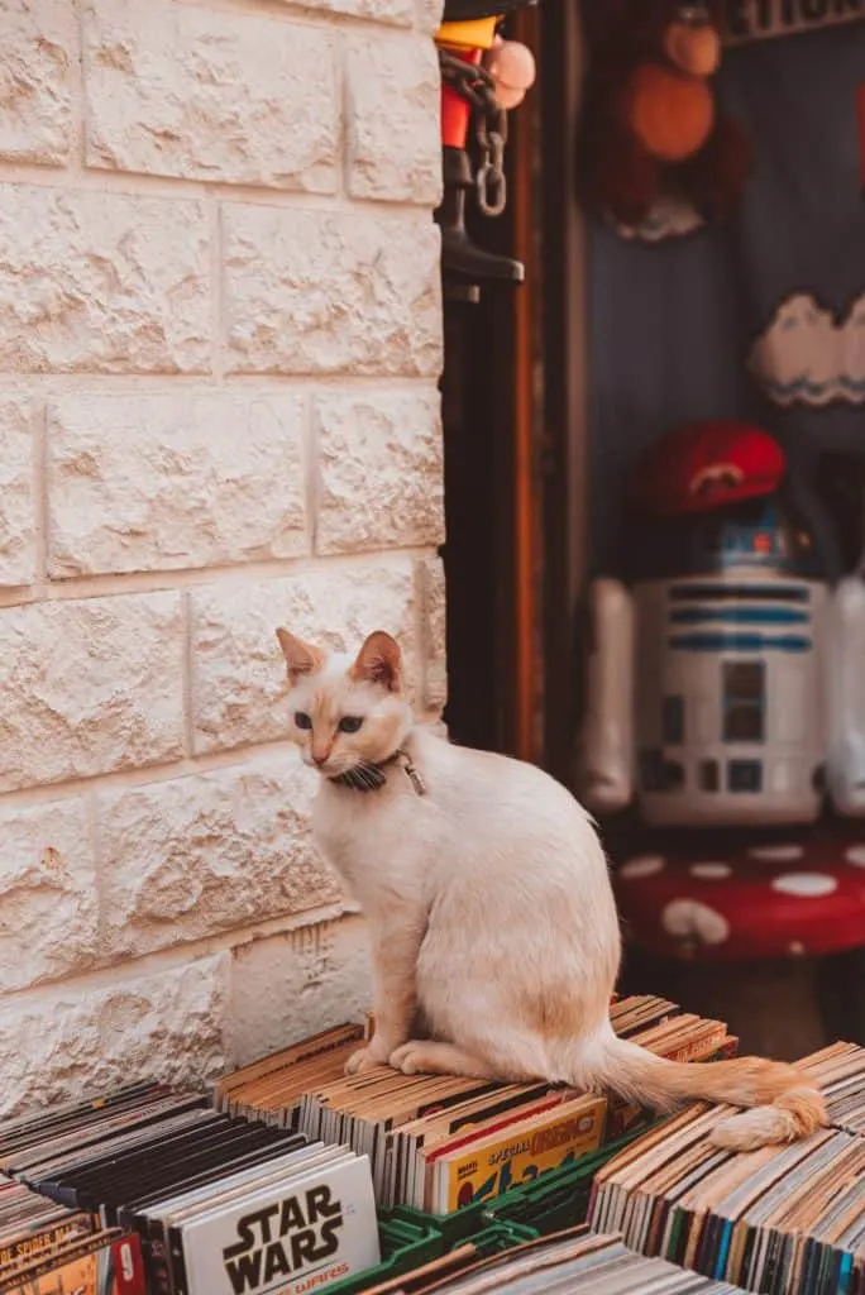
Q1. From the camera's viewpoint, is the red hat near x=708, y=468 closer in than point x=199, y=773?
A1. no

Q2. Depth estimate for the r2-d2 figure, please. Use metres.
A2. ~3.03 m

Q3. Find the distance between the metal chain near x=483, y=127 and the camera. Use metres.
A3. ~2.23 m

Q4. point x=779, y=740 or the green plastic crate near x=530, y=1200 nearer to camera
A4. the green plastic crate near x=530, y=1200

Q5. depth of the white cat
Use metres.
A5. ~1.91 m

Q6. How far off is point x=34, y=385 from whoever took this picture? Use metres.
A6. ~1.90 m

